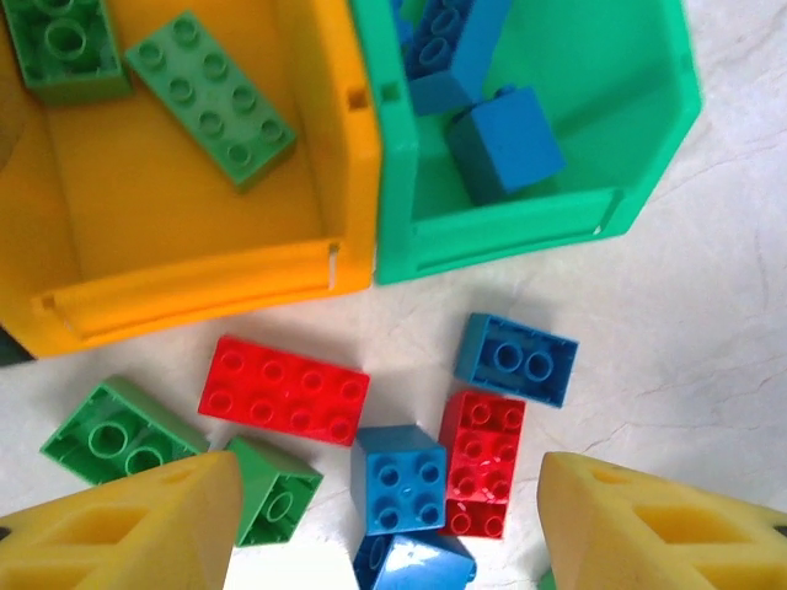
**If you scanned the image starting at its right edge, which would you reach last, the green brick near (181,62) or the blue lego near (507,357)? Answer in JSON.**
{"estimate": "the green brick"}

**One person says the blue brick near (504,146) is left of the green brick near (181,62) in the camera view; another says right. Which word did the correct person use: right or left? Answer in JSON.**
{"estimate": "right"}

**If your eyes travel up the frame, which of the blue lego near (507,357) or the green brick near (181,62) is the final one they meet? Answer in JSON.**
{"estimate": "the green brick"}

